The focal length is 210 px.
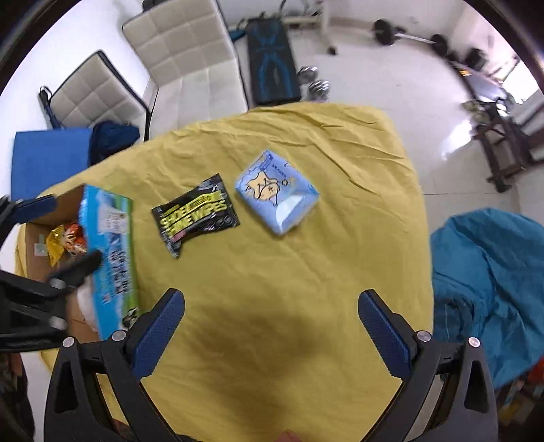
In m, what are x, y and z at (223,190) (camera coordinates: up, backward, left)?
(0.057, -0.292, 0.067)

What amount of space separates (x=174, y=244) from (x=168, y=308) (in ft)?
0.72

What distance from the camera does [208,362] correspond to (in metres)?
0.28

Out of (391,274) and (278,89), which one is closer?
(391,274)

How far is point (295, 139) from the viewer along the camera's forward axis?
0.952 feet

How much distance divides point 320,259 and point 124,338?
0.25 metres

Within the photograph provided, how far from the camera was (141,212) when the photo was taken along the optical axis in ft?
1.01

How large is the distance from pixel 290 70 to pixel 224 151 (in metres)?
1.10

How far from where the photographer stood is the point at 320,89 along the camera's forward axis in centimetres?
103.0

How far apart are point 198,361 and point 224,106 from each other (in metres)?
0.77

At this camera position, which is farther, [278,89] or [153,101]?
[278,89]

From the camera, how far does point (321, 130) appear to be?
0.945 ft

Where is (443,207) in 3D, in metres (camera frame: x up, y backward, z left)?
(0.143, -0.965, -1.080)

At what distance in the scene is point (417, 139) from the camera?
1018 millimetres

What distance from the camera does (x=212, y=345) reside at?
278 mm

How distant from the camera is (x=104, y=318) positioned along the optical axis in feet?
0.69

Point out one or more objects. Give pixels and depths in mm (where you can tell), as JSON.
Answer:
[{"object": "light blue tissue pack", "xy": [277, 192], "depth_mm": 259}, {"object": "cardboard box", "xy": [109, 258], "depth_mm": 246}, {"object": "yellow tablecloth", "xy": [272, 272], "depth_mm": 279}, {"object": "blue mat", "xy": [44, 160]}, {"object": "bench", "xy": [272, 68], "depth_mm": 992}]

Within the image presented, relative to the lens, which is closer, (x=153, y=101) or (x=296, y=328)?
(x=296, y=328)
